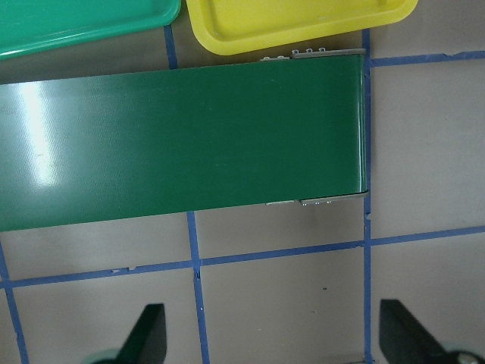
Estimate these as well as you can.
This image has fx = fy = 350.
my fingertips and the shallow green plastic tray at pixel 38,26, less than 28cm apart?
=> No
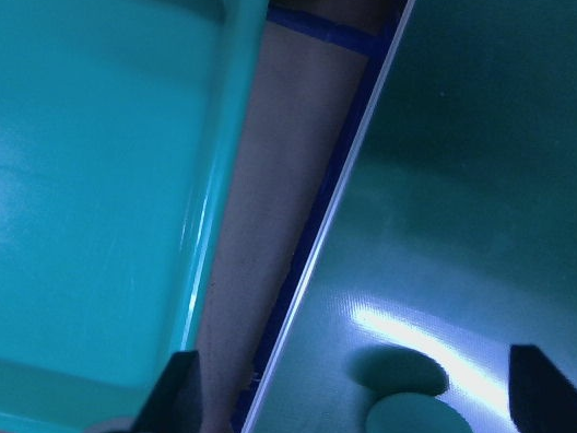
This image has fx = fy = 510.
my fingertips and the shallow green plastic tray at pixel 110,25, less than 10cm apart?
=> No
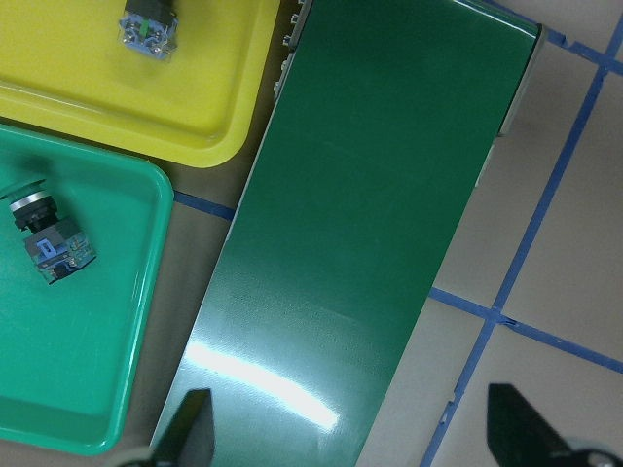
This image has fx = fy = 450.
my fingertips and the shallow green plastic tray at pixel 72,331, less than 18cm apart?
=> No
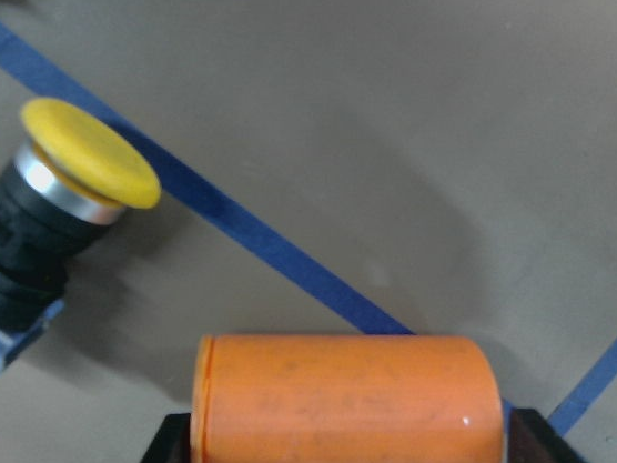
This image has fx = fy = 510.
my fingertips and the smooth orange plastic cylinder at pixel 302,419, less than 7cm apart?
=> Yes
